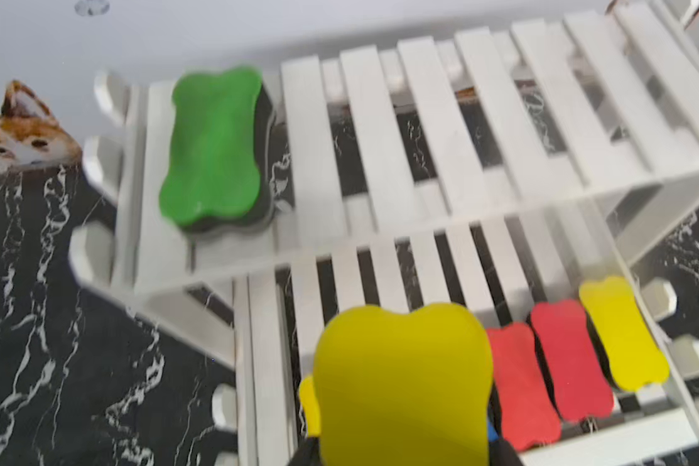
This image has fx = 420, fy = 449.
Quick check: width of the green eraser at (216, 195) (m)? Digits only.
0.036
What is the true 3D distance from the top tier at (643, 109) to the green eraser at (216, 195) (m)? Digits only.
0.190
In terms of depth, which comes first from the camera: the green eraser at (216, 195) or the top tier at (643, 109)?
green eraser
